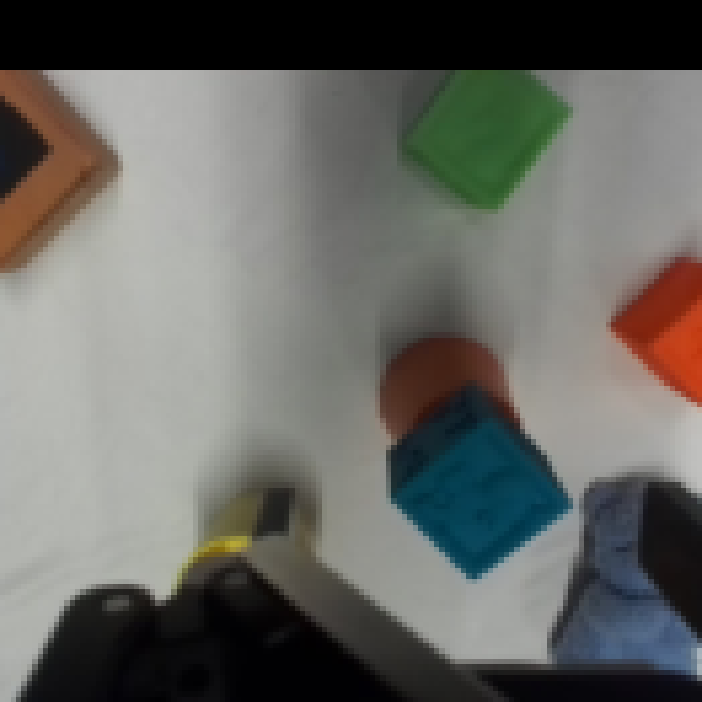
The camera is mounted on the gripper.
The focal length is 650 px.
> Who is nearer to the camera, the orange cube at pixel x=699, y=334 or the blue cube at pixel x=479, y=484?
blue cube
> The spot at pixel x=415, y=334 vs the green cube at pixel x=484, y=136: is the first one nearer the camera?
no
> what depth is the spot at pixel x=372, y=420 at
(in centimetres)
39.5
> Find the depth of the spot at pixel x=436, y=506. (in centimetres)
26.1
> If I'm looking through this camera, how far away is the spot at pixel x=334, y=377? (in centimetres)
39.0
> How much distance separates the camera from the spot at pixel x=45, y=581? (in centimetres)
41.2
> Depth reading at the spot at pixel x=538, y=554? (in centimetres)
41.5
> What distance is the spot at pixel x=34, y=275 from the camera at? (in centimetres)
37.4
